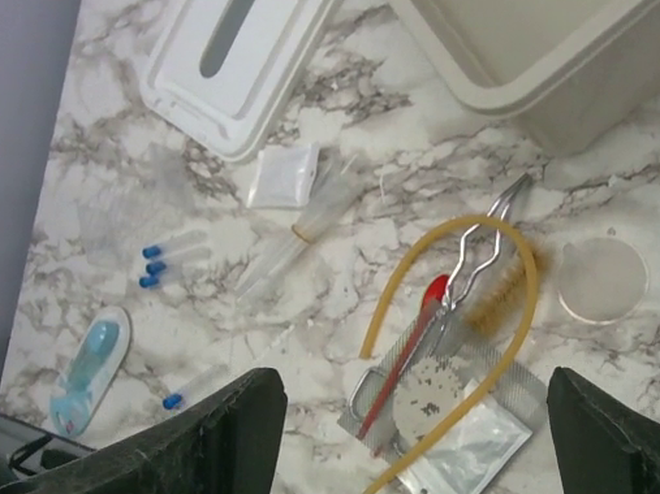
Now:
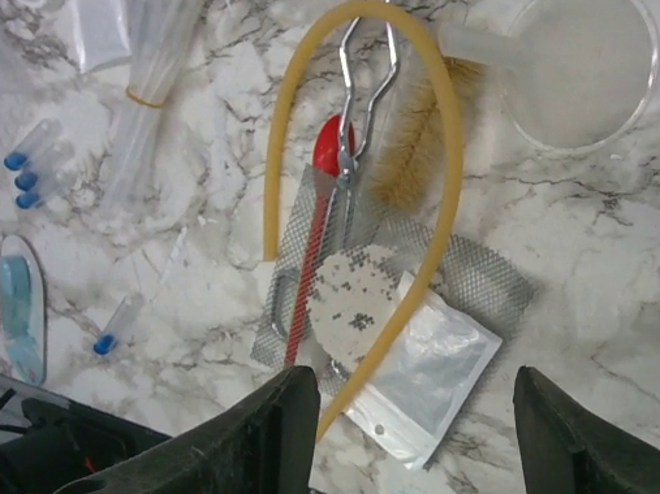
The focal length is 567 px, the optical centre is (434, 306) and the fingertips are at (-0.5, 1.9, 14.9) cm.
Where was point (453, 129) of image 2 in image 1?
[532, 296]
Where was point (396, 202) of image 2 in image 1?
[480, 332]
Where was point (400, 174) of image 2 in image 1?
[486, 316]
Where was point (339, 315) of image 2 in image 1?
[416, 401]
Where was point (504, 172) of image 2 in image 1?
[550, 328]
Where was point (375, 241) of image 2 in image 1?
[457, 354]
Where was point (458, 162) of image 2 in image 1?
[530, 316]
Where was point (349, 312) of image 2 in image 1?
[424, 401]
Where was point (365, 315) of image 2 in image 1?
[434, 405]
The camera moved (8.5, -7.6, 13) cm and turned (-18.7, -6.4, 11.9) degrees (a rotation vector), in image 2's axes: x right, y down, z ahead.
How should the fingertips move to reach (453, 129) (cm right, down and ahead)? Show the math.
Match in image 1: (532, 296)
Lens distortion: small
With the camera's turn undone = (532, 296) rotated by (18.7, 6.4, -11.9) degrees = (583, 71)
Parallax in x = 583 - 453 = 130 px
Pixels from centre = 583 - 434 = 149 px
Depth = (focal length × move right - pixels from centre × move ahead) / parallax = (567 × 8.5 - 149 × 13) / 130 = (4819.5 - 1937) / 130 = 2882.5 / 130 = 22.2 cm
Right of the camera = (x - centre x) × depth / focal length = (453 - 434) × 22.2 / 567 = 0.7 cm
Down from the camera = (y - centre y) × depth / focal length = (129 - 306) × 22.2 / 567 = -6.9 cm
From the fingertips = (right, down, depth) - fingertips = (0.7, -6.9, 22.2) - (-0.5, 1.9, 14.9) = (1.2, -8.8, 7.3) cm
If I closed now, would that point be between the fingertips? no
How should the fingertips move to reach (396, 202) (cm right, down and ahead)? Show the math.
Match in image 1: (480, 332)
Lens distortion: small
With the camera's turn undone = (480, 332) rotated by (18.7, 6.4, -11.9) degrees = (533, 125)
Parallax in x = 533 - 396 = 137 px
Pixels from centre = 533 - 434 = 99 px
Depth = (focal length × move right - pixels from centre × move ahead) / parallax = (567 × 8.5 - 99 × 13) / 137 = (4819.5 - 1287) / 137 = 3532.5 / 137 = 25.8 cm
Right of the camera = (x - centre x) × depth / focal length = (396 - 434) × 25.8 / 567 = -1.7 cm
Down from the camera = (y - centre y) × depth / focal length = (202 - 306) × 25.8 / 567 = -4.7 cm
From the fingertips = (right, down, depth) - fingertips = (-1.7, -4.7, 25.8) - (-0.5, 1.9, 14.9) = (-1.2, -6.6, 10.9) cm
If I closed now, would that point be between the fingertips? no
